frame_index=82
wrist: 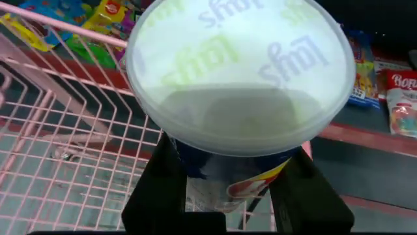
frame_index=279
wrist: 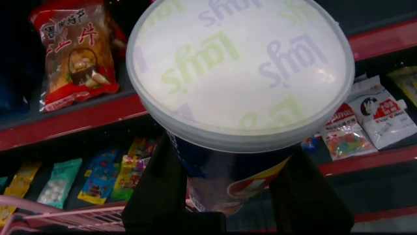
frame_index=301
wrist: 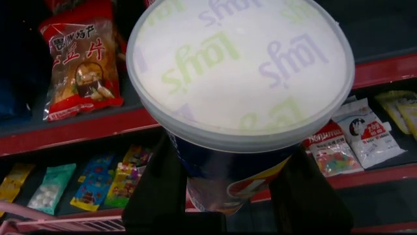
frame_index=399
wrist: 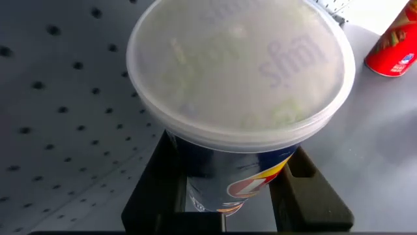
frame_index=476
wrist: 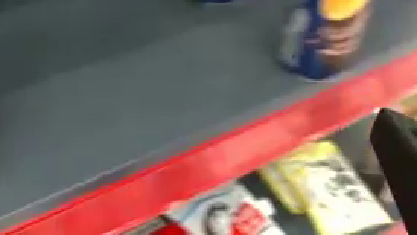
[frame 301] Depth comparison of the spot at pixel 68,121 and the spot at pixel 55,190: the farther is the spot at pixel 55,190.
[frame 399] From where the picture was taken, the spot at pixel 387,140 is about 29.8 cm away.
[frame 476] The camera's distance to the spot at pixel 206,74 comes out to 46.0 cm.
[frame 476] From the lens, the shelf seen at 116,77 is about 45.2 cm away.
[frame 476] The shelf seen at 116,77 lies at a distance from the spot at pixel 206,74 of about 8.2 cm.
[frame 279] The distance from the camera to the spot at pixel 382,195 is 88.5 cm.
